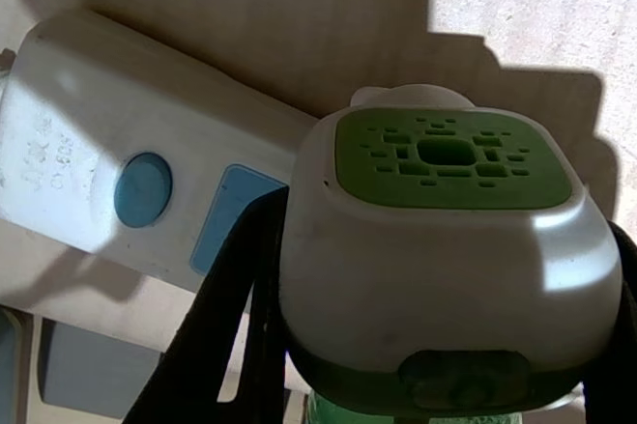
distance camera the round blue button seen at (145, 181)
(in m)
0.162 meters.

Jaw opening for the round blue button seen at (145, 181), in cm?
1.5 centimeters.

